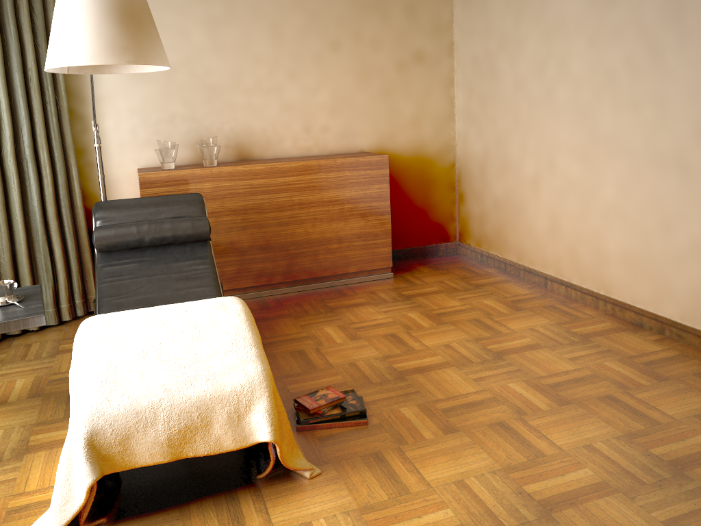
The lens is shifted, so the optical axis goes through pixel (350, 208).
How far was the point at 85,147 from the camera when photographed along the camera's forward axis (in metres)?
4.00

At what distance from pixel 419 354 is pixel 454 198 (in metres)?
2.19

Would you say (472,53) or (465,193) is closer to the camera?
(472,53)

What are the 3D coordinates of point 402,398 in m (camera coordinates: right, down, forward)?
(0.22, 0.81, 2.57)

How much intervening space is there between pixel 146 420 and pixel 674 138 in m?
2.65

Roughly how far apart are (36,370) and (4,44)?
5.94ft

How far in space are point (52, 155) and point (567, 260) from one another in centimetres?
323

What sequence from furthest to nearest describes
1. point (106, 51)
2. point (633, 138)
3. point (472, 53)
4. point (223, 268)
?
point (472, 53) > point (223, 268) > point (633, 138) > point (106, 51)

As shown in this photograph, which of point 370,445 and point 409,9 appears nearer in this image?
point 370,445

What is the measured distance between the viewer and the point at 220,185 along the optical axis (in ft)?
12.8

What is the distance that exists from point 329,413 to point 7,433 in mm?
1300

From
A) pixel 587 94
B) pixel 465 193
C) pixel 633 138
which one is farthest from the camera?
pixel 465 193

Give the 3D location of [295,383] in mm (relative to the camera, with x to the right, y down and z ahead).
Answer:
(-252, 797, 2761)

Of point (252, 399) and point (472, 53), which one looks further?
point (472, 53)

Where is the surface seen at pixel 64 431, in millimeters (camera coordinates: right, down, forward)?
(-1147, 894, 2421)

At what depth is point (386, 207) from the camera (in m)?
4.30

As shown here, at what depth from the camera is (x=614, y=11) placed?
10.6 feet

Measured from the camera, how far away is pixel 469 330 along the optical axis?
10.8 ft

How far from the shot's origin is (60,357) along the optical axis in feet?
10.5

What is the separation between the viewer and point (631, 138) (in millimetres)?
3194

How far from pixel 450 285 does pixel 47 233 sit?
8.52ft

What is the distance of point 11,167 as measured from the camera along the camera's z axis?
11.2 ft

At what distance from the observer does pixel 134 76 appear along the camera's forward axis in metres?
4.04
